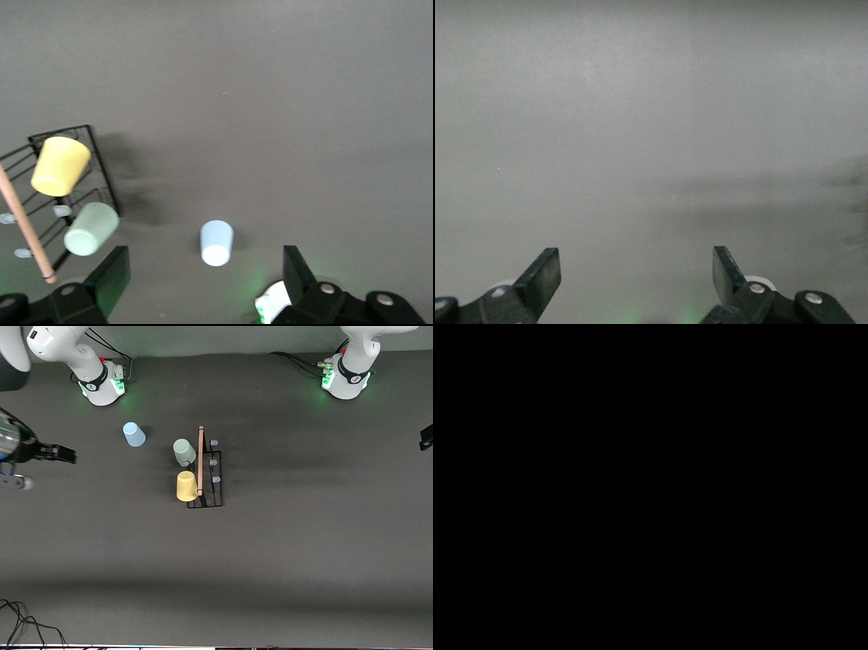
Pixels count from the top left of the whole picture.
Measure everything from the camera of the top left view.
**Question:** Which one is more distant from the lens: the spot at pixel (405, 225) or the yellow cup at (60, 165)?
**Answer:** the spot at pixel (405, 225)

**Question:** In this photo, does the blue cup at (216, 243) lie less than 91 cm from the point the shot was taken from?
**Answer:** yes

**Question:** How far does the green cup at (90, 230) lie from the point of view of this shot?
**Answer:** 46.9 cm

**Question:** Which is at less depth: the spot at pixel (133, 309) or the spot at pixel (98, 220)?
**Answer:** the spot at pixel (98, 220)

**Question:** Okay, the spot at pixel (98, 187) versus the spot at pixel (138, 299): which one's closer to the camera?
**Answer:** the spot at pixel (98, 187)

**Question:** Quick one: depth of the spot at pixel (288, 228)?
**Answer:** 63.3 cm

